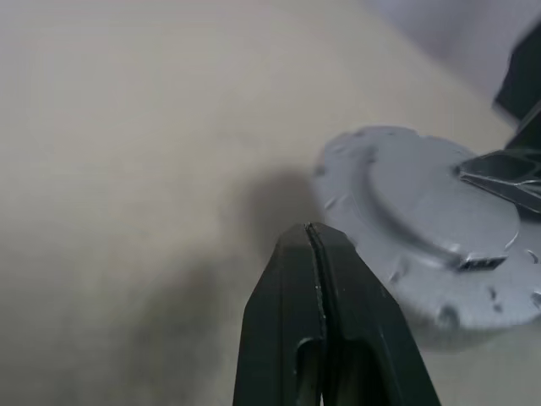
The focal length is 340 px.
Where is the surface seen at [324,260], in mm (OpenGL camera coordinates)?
(11, -12, -72)

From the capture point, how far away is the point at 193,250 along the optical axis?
0.136 m

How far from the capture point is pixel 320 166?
0.131 meters

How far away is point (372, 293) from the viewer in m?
0.064

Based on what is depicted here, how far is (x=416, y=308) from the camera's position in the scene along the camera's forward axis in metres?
0.093

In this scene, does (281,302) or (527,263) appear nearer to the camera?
(281,302)

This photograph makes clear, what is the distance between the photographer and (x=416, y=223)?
0.107 m

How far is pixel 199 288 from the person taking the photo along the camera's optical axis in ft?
0.409

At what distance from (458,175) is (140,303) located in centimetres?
12.4

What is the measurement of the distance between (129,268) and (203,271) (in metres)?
0.027

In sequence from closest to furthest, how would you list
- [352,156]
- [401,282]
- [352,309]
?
[352,309] < [401,282] < [352,156]

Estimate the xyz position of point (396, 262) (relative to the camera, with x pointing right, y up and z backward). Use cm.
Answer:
(3.8, -1.8, -10.1)

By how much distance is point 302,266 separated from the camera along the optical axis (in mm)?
71

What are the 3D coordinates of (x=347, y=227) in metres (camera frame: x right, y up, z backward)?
(0.025, -0.007, -0.109)

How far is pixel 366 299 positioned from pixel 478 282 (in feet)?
0.191

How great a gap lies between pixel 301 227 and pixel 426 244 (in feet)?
0.133

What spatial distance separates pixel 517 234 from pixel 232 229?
0.108 metres

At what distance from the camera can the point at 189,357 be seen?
0.346 ft

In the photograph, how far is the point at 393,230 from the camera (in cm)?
10.7

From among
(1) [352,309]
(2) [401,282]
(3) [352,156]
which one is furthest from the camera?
(3) [352,156]

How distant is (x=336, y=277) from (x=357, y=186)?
6.0 cm

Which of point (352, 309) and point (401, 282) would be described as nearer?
point (352, 309)

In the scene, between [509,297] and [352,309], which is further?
[509,297]
